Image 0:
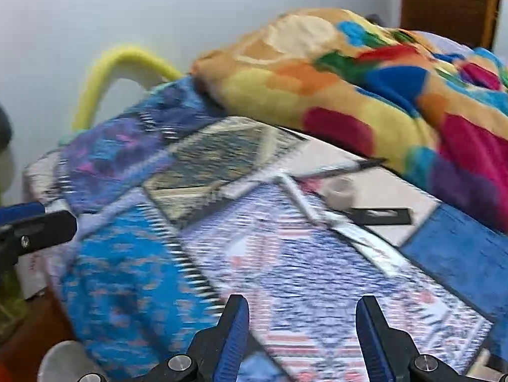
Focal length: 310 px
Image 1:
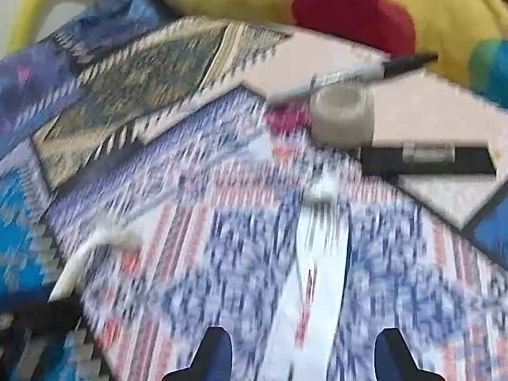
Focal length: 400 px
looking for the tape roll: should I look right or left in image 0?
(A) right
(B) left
A
